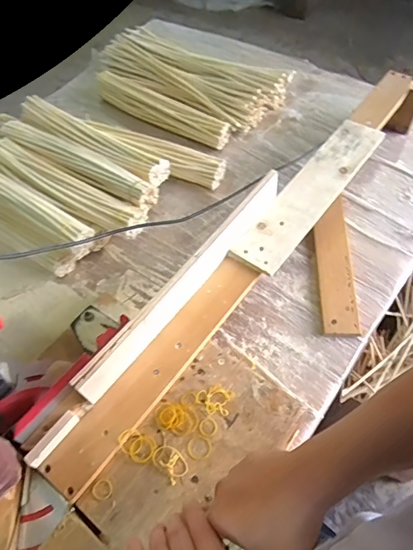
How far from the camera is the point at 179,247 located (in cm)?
83.7

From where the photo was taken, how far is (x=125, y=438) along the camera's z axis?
0.524 meters

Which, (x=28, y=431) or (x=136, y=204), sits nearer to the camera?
(x=28, y=431)

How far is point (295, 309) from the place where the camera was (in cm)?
74.6

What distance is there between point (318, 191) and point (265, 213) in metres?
0.098

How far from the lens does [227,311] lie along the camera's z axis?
0.608m

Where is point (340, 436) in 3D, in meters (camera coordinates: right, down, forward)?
(0.108, 0.130, 0.342)

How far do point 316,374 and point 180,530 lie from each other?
37.6 centimetres

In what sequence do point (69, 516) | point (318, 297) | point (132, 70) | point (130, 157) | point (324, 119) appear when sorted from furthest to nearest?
point (132, 70), point (324, 119), point (130, 157), point (318, 297), point (69, 516)

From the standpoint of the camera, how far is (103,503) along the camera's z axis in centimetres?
49.3

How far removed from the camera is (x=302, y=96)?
102.8cm

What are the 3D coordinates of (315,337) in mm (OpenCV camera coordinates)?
(183, 105, 719)

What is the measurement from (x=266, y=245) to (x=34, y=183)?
1.556 feet

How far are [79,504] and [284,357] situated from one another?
367 millimetres

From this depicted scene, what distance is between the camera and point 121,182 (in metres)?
0.808

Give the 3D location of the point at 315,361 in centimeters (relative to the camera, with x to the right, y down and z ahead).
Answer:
(17.8, 14.2, 69.8)

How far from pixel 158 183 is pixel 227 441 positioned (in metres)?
0.522

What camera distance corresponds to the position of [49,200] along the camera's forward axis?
801 millimetres

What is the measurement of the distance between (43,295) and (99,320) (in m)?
0.164

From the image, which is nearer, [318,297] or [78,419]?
[78,419]

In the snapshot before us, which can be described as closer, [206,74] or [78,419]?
[78,419]

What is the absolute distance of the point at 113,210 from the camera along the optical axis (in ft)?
2.578

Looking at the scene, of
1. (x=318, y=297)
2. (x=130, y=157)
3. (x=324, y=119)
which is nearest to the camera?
(x=318, y=297)
